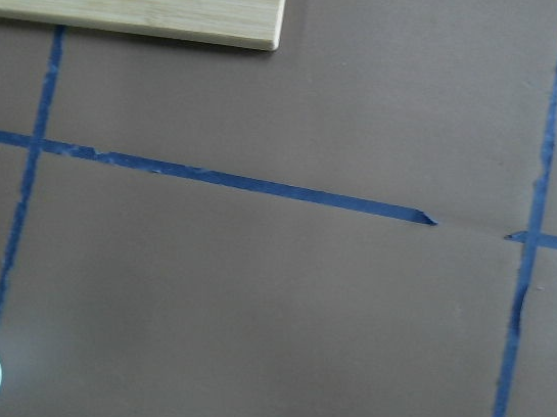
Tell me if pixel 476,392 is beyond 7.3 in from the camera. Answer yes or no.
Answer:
yes
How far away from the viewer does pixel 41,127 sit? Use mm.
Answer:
Pixel 41,127 sits about 381 mm away.
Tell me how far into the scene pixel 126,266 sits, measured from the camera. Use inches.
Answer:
That's 14.7 in.
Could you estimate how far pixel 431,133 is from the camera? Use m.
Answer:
Its depth is about 0.367 m.
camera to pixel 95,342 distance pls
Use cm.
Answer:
Its depth is about 37.3 cm.
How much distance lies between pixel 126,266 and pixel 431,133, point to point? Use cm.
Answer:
Somewhere around 26.1 cm.
